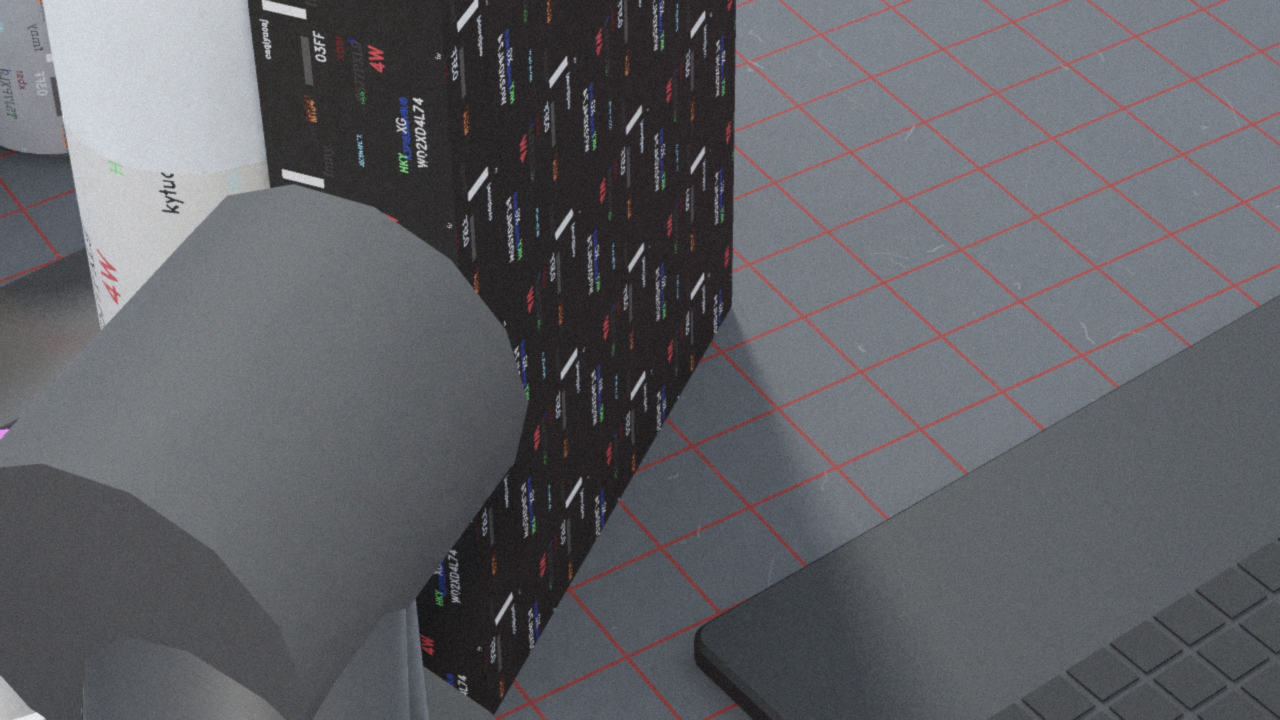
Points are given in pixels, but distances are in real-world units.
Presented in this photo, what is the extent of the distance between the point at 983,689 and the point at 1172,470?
12.1 cm

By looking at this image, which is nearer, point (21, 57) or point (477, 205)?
point (477, 205)

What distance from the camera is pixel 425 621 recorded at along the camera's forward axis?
34.62 inches

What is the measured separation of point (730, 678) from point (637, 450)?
110 millimetres

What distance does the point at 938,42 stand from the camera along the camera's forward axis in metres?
1.17

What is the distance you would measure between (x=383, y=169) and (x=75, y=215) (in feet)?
1.18

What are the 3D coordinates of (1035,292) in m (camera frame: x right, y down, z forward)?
(0.145, -0.025, 1.054)

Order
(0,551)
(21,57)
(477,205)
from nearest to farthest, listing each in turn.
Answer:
(0,551) < (477,205) < (21,57)

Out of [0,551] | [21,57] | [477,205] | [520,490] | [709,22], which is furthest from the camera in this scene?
[21,57]

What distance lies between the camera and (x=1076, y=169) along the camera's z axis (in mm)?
1109

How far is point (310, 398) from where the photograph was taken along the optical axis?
0.58m

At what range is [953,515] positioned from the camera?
37.41 inches

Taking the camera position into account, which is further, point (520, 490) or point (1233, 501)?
point (1233, 501)

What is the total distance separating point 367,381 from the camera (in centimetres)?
58.6

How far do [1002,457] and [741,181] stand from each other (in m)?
0.19

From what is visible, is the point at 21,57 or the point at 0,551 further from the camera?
the point at 21,57

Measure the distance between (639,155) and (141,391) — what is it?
1.162 feet

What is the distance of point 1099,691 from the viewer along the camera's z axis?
89.0 cm

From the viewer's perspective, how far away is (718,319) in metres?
1.04

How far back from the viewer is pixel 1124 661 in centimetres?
90.1

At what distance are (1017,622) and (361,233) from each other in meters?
0.37

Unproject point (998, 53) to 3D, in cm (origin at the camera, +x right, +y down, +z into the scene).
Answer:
(14.5, -12.4, 116.7)

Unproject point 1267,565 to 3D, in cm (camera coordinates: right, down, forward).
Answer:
(20.3, 6.6, 93.0)
